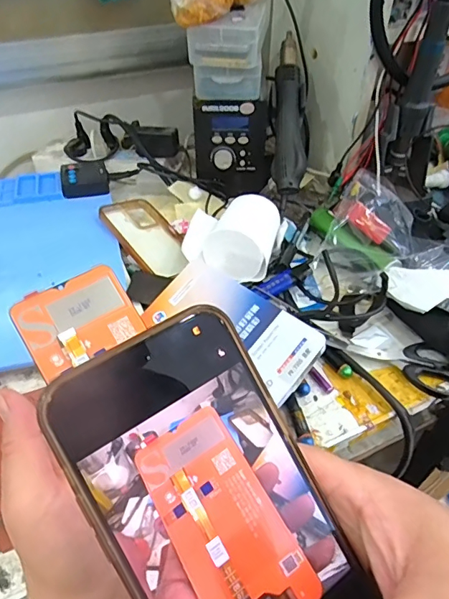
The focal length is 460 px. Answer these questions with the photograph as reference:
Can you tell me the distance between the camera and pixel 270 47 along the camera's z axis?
0.829 metres

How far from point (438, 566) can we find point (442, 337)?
381 mm

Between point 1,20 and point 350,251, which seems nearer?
point 350,251

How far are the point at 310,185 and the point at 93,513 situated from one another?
0.690m

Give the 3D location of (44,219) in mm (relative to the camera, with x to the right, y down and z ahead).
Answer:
(-254, -113, 651)

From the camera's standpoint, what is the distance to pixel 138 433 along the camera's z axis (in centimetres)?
16.8

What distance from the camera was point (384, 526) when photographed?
0.182 meters

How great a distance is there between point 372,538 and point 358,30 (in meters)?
0.646

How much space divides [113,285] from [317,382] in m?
0.265

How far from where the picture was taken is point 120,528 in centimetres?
16.0

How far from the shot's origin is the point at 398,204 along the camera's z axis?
1.967 feet

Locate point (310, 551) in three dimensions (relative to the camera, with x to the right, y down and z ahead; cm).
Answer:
(3.4, 9.9, 18.2)

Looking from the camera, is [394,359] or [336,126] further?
[336,126]

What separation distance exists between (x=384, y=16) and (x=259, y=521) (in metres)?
0.639

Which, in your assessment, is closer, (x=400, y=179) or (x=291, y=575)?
(x=291, y=575)

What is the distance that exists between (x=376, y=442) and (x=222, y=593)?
489 millimetres

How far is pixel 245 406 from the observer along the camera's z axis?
7.24 inches

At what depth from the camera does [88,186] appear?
2.350ft

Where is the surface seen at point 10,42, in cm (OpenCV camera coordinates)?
(-32.7, -39.1, 70.5)

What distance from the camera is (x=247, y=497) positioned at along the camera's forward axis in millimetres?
178

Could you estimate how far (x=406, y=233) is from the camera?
1.948 ft

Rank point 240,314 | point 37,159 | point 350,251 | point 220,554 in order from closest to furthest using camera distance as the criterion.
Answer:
1. point 220,554
2. point 240,314
3. point 350,251
4. point 37,159

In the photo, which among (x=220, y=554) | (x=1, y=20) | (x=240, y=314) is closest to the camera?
(x=220, y=554)
